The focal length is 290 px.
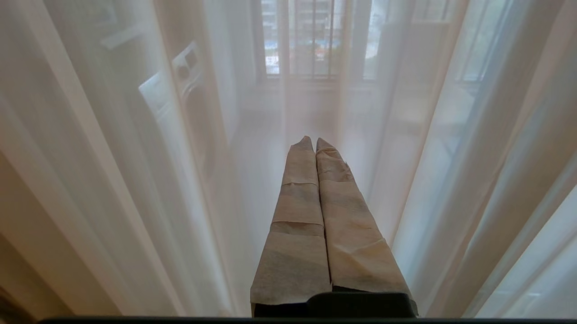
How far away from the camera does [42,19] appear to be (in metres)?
0.453

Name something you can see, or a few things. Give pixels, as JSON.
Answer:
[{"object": "sheer cloth", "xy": [135, 158]}]
